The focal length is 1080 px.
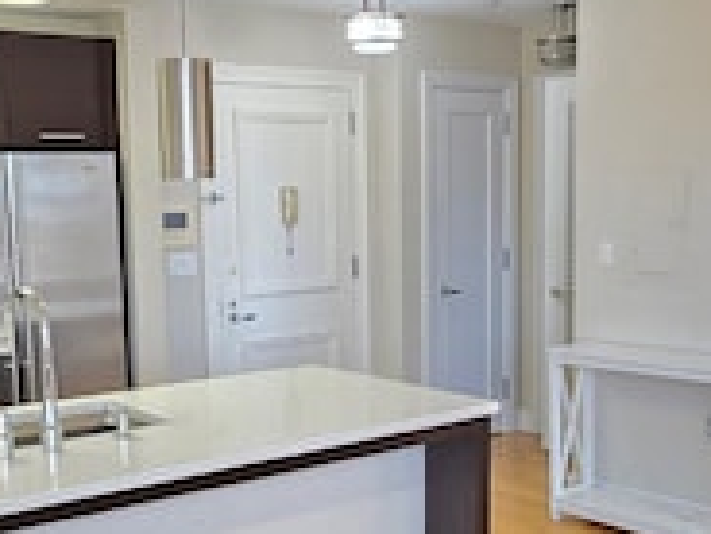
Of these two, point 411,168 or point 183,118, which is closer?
point 183,118

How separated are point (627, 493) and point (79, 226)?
261 cm

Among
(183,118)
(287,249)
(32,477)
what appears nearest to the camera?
(32,477)

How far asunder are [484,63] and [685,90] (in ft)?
6.22

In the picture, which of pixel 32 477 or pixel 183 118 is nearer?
pixel 32 477

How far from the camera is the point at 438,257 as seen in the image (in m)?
5.97

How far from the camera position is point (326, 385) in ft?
11.1

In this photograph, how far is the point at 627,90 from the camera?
4.56m

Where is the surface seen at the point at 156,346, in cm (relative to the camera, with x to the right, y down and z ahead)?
(-93, 38, 496)

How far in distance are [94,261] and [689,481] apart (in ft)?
8.76

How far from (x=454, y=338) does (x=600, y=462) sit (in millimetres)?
1510

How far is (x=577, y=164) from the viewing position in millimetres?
4785

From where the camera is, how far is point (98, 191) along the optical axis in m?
4.67

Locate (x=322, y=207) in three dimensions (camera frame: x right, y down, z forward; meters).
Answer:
(-0.18, -0.30, 5.65)

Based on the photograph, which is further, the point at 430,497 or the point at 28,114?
the point at 28,114

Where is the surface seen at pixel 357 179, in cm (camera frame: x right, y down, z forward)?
(0, -44, 574)

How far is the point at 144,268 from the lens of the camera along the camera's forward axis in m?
4.90

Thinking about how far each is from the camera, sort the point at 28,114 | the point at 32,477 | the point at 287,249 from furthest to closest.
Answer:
the point at 287,249
the point at 28,114
the point at 32,477

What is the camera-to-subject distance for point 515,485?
5190 millimetres

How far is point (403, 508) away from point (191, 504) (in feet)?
2.52

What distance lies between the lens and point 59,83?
4.56 meters

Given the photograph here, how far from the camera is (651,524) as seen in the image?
429 centimetres

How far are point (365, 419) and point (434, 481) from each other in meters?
0.46
